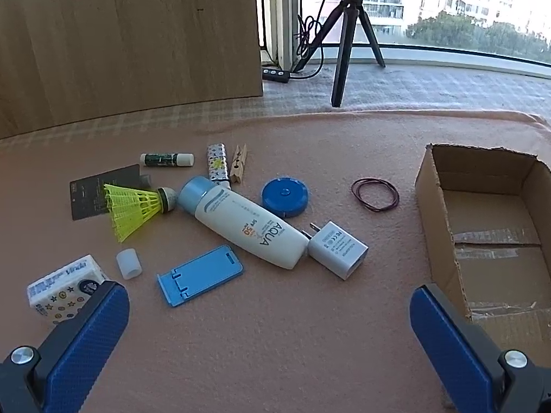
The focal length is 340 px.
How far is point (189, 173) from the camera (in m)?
0.406
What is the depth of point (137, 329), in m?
0.269
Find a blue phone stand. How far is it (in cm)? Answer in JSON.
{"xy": [200, 275], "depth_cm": 30.4}
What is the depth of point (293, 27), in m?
0.526
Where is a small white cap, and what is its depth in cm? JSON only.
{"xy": [128, 263], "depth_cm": 30.7}
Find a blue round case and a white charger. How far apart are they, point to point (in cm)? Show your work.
Blue round case: pixel (284, 196), depth ≈ 35.6 cm
White charger: pixel (336, 248), depth ≈ 29.5 cm
Difference in the image plane ≈ 6.4 cm
Depth difference = 35.6 - 29.5 = 6.1 cm
Straight-line distance = √(difference in the image plane² + depth difference²) = √(6.4² + 6.1²) = 8.8 cm
